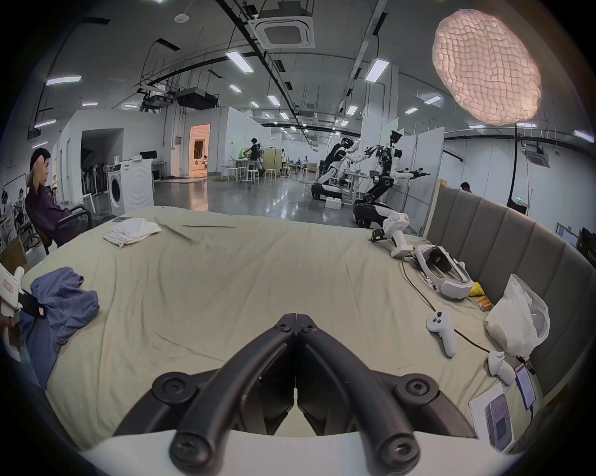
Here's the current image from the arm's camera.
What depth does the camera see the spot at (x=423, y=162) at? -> 2.29 m
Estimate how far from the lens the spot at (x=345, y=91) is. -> 4.92 m
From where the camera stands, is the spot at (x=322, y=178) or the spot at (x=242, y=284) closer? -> the spot at (x=242, y=284)
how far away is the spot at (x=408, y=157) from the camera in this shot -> 2.85 m
